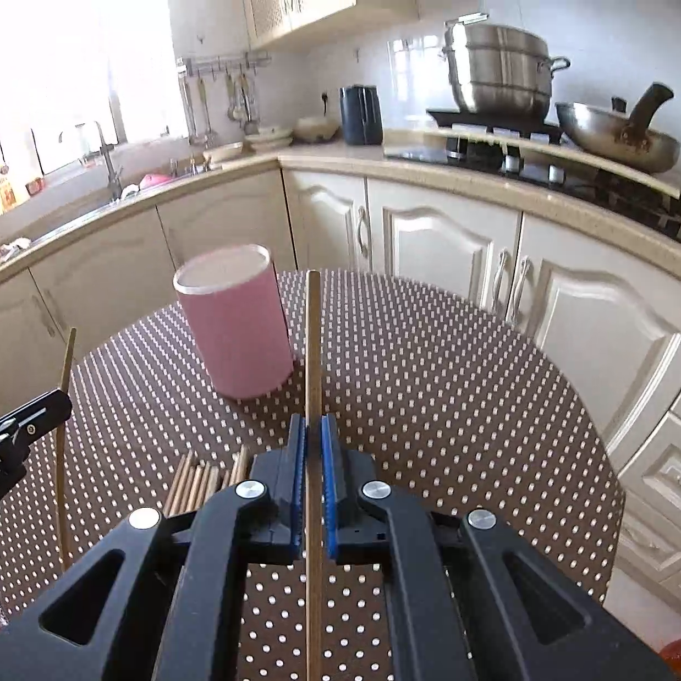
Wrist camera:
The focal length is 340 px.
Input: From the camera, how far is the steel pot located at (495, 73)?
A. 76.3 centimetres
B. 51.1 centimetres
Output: B
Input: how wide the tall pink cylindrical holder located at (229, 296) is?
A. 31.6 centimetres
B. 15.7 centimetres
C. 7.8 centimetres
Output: C
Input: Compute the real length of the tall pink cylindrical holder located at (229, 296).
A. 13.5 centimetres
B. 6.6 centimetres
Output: A
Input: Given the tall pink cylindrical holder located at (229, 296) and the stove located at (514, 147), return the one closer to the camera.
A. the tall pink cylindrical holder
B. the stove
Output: A
